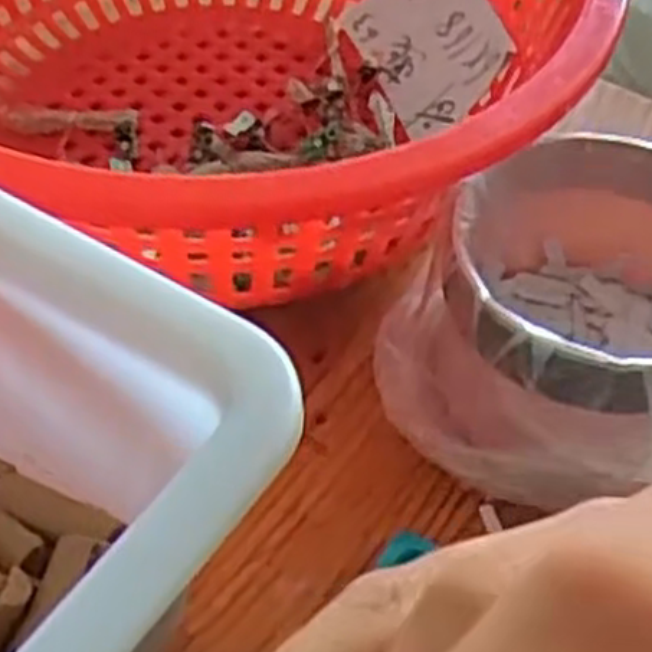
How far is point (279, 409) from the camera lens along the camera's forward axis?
0.291 meters

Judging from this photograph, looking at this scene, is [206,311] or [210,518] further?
[206,311]

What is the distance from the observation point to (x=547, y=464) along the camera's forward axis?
0.384m

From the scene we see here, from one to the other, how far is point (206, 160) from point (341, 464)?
6.42 inches

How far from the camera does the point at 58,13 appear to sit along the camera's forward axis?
0.580 m

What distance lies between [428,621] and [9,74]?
19.36 inches

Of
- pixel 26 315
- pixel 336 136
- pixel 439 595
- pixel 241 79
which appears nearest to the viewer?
pixel 439 595

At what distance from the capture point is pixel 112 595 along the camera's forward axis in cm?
25.7

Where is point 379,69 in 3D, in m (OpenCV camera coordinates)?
(0.026, -0.127, 0.559)

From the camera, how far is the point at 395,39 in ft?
1.851

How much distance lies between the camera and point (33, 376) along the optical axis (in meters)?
0.355

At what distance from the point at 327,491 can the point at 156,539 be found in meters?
0.160

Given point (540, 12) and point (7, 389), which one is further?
point (540, 12)

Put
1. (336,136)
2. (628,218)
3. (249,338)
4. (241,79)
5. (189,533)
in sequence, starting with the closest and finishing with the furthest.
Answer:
(189,533) → (249,338) → (628,218) → (336,136) → (241,79)

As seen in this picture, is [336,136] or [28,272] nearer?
[28,272]

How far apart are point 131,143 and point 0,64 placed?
89 millimetres

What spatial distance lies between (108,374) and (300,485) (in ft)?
0.372

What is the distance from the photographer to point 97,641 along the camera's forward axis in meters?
0.253

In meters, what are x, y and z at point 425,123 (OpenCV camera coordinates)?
(0.047, -0.096, 0.537)

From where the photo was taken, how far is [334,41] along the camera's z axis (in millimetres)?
572

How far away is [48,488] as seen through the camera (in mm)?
383

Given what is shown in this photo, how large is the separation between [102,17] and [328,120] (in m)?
0.152

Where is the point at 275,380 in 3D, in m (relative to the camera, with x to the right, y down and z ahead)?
(-0.013, 0.014, 0.297)
